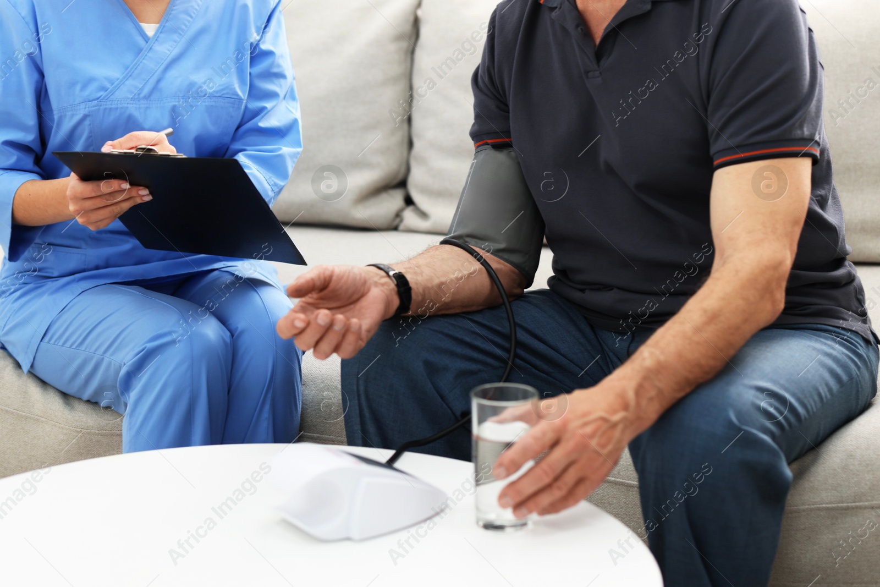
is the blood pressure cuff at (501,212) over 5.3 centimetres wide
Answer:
yes
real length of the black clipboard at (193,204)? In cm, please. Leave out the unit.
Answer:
31.7
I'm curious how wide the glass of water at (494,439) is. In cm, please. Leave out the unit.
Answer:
5.4
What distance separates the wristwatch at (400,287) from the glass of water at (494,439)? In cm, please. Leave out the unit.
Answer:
36.4
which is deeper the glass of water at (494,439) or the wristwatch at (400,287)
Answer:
wristwatch
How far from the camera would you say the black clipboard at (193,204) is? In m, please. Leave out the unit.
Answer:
1.433
